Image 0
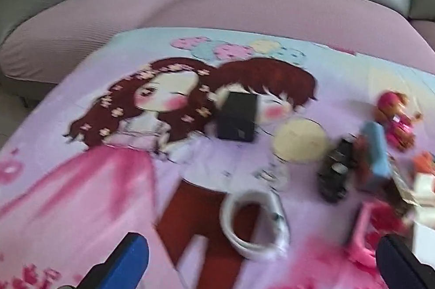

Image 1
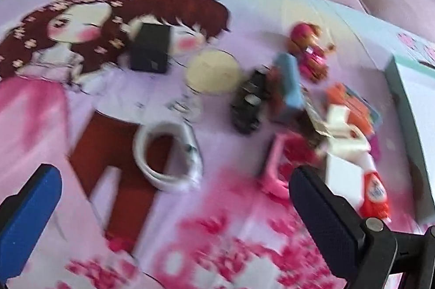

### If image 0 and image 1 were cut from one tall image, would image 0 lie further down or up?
up

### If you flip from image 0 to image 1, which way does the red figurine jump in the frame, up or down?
up

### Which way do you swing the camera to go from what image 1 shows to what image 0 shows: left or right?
left

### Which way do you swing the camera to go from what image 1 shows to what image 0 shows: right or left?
left

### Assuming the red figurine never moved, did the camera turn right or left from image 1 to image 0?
left

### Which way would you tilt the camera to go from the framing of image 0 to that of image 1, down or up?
down

